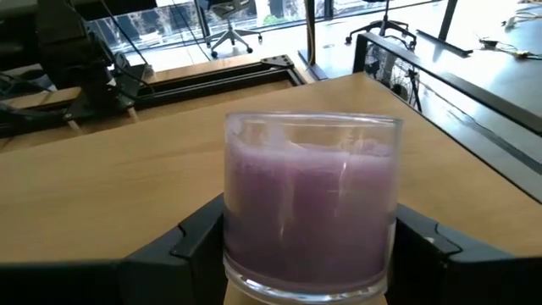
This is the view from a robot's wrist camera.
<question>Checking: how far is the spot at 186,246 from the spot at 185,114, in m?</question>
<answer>0.170m</answer>
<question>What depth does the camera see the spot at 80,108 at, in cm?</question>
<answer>51.0cm</answer>
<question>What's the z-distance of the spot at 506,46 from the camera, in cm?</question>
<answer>249.1cm</answer>
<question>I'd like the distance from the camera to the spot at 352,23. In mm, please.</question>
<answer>3381mm</answer>
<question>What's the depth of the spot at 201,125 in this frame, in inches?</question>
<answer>7.9in</answer>
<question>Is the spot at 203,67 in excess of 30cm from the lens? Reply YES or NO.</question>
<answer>YES</answer>
